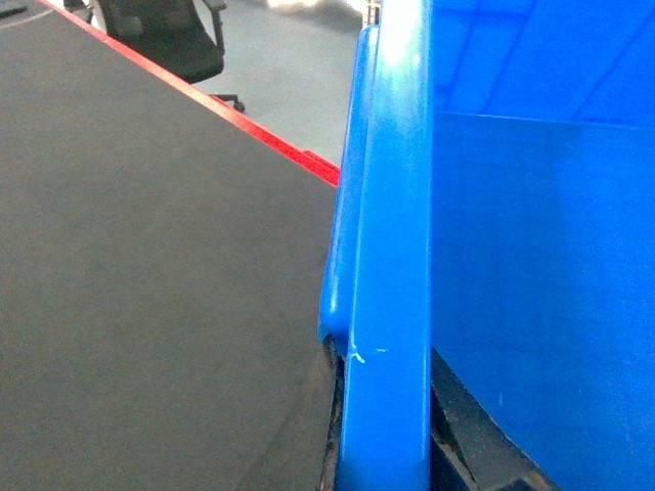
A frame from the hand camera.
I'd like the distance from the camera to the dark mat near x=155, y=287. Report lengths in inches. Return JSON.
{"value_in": 18.7}
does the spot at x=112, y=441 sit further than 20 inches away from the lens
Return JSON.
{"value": false}
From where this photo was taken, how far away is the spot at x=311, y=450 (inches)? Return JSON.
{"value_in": 2.6}
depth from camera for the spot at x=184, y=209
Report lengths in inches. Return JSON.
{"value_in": 22.6}
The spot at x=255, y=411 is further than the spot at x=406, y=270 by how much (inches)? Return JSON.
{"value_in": 11.7}
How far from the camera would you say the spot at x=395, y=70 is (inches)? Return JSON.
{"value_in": 4.0}
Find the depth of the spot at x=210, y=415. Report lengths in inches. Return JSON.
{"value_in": 14.7}
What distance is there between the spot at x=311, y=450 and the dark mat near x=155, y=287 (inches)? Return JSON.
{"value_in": 18.1}
